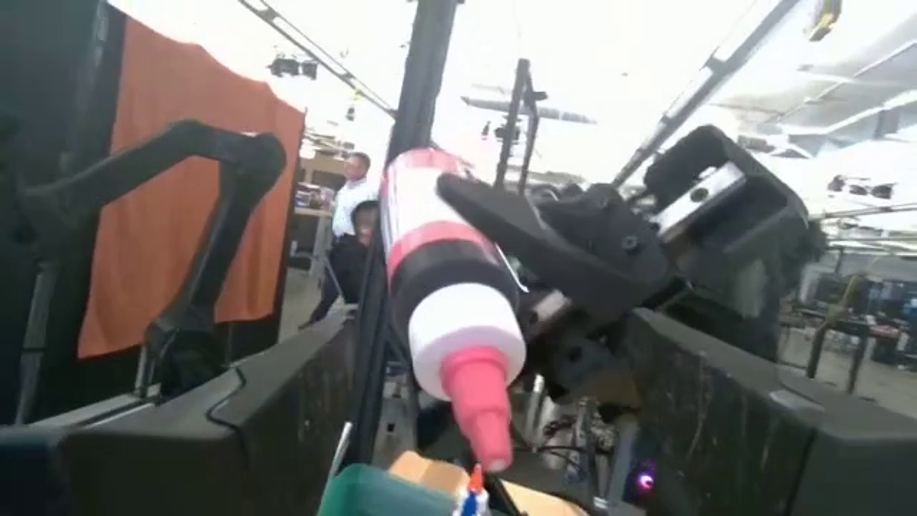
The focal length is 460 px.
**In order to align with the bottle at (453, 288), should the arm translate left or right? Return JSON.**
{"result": "left"}

